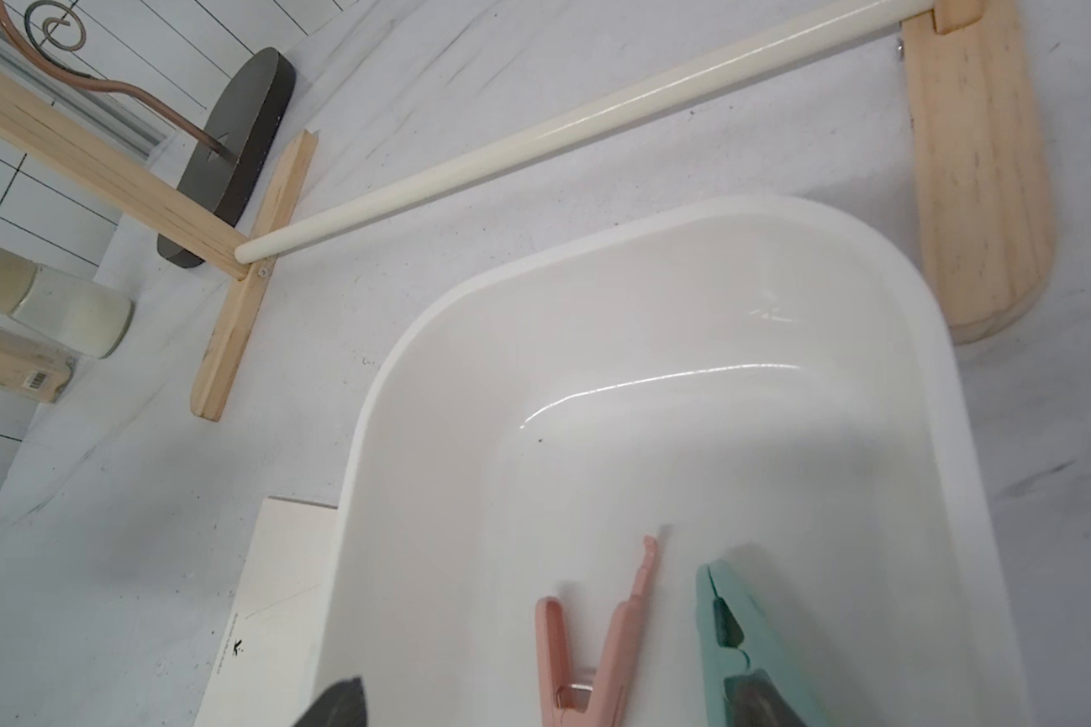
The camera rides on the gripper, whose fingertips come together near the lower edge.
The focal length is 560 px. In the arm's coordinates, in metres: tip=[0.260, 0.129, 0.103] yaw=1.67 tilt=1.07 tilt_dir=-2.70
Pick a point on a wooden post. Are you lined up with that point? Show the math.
Wooden post: pixel (976, 124)
Spot straight below the gripper: (707, 717)
Gap right in the picture ≈ 0.105 m
Gap up in the picture ≈ 0.142 m
Picture right, in the arm's axes = (cos(yaw), sin(yaw)) = (cos(1.67), sin(1.67)) = (-0.099, 0.995)
Picture up, in the arm's axes = (-sin(yaw), cos(yaw)) = (-0.995, -0.099)
Move = gap right × picture right + gap up × picture up = 0.105 × (-0.099, 0.995) + 0.142 × (-0.995, -0.099) = (-0.152, 0.090) m
New position = tip + move = (0.260, 0.129) + (-0.152, 0.090) = (0.108, 0.219) m
Distance to move = √((-0.152)² + 0.090²) = 0.177 m
Lined up (within 0.02 m)? 0.177 ≥ 0.02, so no
